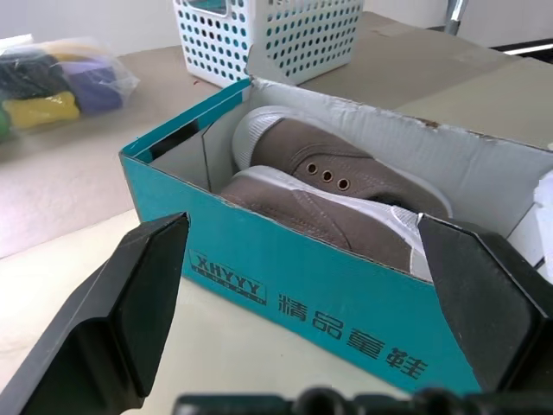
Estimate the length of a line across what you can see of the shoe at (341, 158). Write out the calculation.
Physical size ≈ 13.6 cm
Opposite edges: (235, 131), (421, 179)
Size in the image = sqrt((421 - 235)^2 + (179 - 131)^2) = 192 px
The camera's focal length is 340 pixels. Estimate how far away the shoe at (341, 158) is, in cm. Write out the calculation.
Distance from the camera = focal length * physical size / size in the image = 340 * 13.6 / 192 = 24.1 cm
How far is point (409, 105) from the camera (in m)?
0.448
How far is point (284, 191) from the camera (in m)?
0.199
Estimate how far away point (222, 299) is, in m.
0.215
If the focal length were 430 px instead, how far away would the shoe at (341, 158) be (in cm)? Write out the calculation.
Distance from the camera = focal length * physical size / size in the image = 430 * 13.6 / 192 = 30.5 cm
